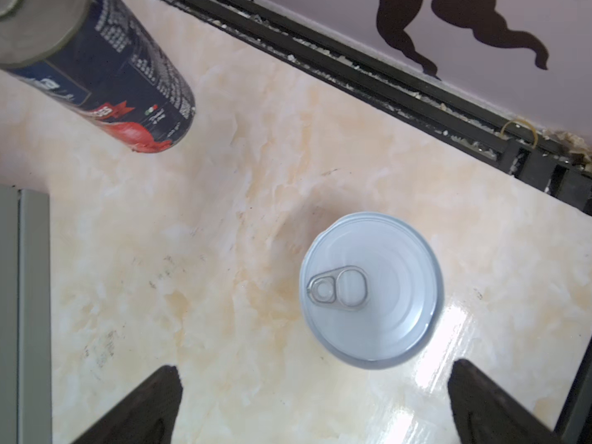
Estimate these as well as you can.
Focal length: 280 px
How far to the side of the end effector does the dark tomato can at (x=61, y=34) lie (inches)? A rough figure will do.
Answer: Probably 5 inches to the left.
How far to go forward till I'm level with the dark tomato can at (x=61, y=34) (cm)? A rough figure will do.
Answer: Approximately 10 centimeters.
